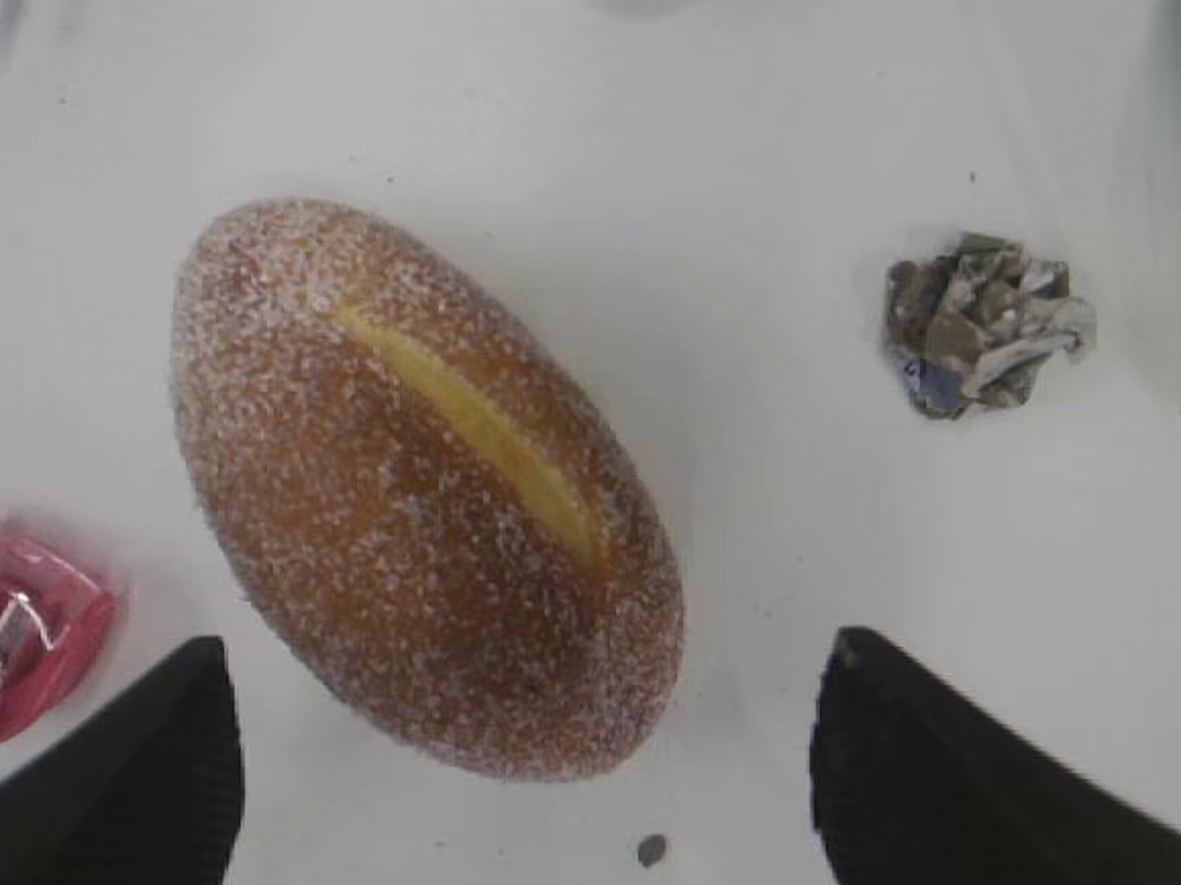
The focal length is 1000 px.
Input: Along whichever side is longest, how long is the bread, in meters?
Output: 0.113
Input: Can the hand, opened 0.027 metres, get around the bread? (yes/no)
Output: no
Input: From where this photo was taken, how far away is the bread, in meters?
Output: 0.142
